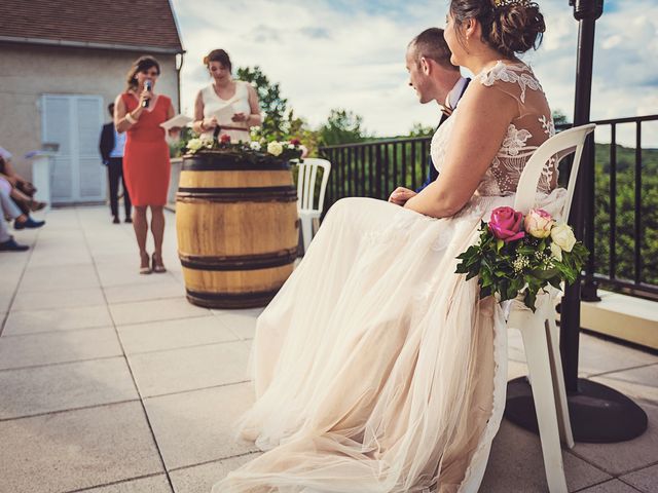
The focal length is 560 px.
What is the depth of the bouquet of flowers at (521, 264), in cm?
147.2
